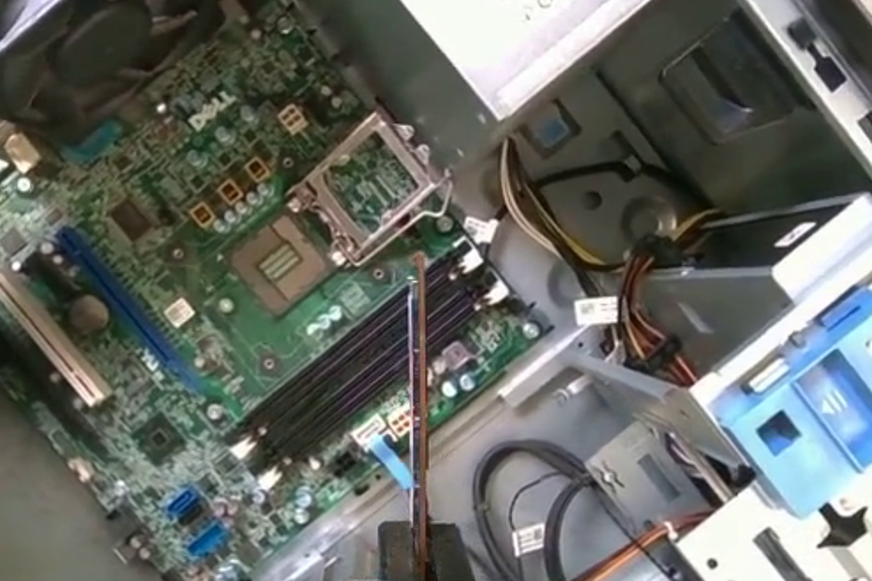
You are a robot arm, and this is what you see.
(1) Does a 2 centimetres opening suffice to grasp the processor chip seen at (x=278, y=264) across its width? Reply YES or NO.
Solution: NO.
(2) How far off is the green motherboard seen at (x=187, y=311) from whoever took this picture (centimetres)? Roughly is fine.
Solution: 37
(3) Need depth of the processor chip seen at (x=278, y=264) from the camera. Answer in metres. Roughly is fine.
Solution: 0.37
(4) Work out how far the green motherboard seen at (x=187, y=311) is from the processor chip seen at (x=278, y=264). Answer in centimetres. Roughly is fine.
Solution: 5
